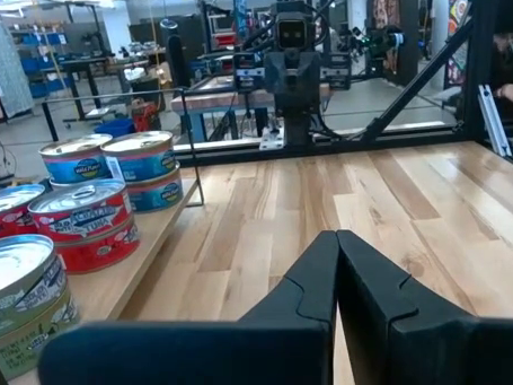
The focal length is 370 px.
Could you tell me the width of the tuna can seen at (139, 152)?
[A] 3.4 cm
[B] 7.4 cm
[C] 1.6 cm

[B]

How far from the camera would you say the tuna can seen at (139, 152) is?
[A] 43.1 cm
[B] 89.3 cm

[A]

